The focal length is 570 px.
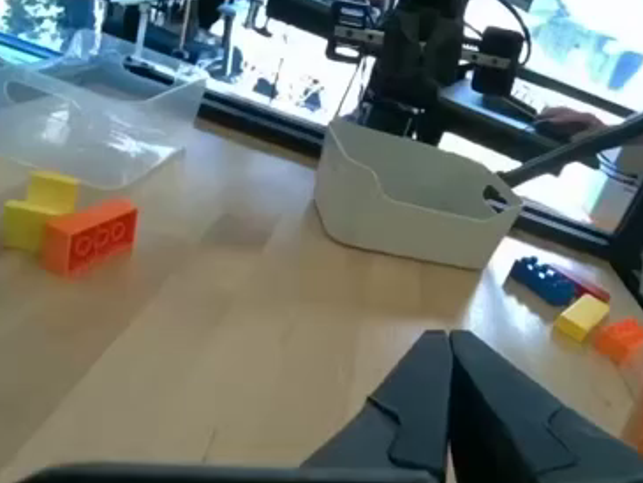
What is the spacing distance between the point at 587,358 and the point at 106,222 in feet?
1.363

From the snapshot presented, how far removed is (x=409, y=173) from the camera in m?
0.685

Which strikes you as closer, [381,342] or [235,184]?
[381,342]

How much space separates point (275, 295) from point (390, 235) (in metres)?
0.161

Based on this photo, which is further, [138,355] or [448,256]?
[448,256]

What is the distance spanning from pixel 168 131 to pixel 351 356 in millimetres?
324

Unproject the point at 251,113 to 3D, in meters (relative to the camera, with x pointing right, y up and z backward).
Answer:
(-0.092, 0.173, -0.792)

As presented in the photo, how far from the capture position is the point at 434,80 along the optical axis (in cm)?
58.2

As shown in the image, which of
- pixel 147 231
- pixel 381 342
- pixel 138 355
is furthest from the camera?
pixel 147 231

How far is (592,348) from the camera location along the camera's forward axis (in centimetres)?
51.3

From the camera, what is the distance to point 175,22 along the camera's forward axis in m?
2.686

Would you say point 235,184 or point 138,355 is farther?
point 235,184

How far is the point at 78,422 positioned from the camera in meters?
0.289

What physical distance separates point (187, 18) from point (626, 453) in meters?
2.922

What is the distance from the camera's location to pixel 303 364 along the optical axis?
1.239 feet

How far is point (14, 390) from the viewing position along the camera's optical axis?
0.971ft

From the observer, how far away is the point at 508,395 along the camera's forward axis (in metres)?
0.071

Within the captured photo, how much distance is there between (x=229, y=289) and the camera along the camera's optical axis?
0.432m

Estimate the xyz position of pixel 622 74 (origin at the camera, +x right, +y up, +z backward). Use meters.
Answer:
(1.885, 1.045, -3.372)

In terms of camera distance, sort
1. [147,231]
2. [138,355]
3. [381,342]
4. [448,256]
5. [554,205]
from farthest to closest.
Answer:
[554,205], [448,256], [147,231], [381,342], [138,355]

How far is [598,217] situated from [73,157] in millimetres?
733

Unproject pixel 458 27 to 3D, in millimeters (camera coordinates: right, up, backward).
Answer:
(140, 217, -567)

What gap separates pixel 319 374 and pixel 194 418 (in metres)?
0.091
